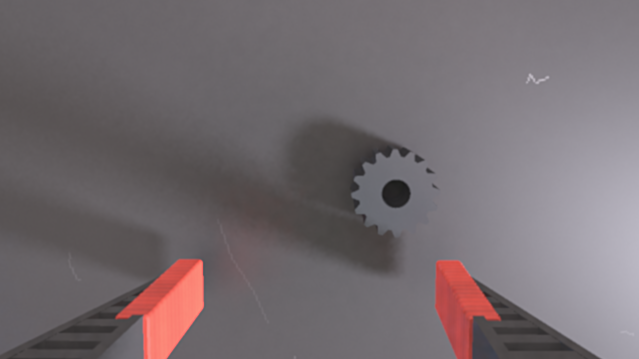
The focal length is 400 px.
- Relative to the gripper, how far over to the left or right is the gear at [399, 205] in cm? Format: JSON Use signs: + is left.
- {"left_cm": -2.7}
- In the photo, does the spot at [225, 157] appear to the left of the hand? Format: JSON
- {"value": true}
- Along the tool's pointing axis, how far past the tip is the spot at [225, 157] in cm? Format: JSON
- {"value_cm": 0.9}
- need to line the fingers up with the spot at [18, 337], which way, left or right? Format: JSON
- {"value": "left"}
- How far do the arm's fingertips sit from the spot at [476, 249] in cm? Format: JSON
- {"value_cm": 5.9}
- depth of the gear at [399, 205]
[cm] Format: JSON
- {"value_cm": 13.3}
